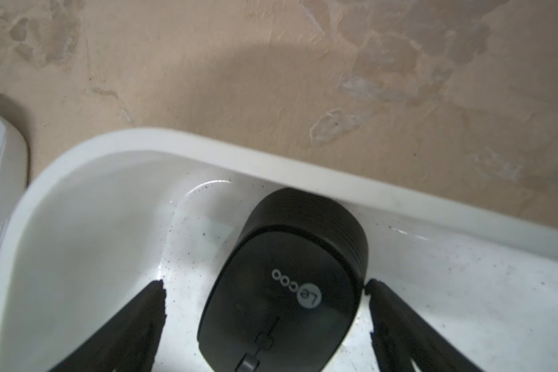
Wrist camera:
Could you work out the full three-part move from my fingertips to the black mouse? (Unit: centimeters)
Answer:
0.7 cm to the right, 0.7 cm up, 0.5 cm back
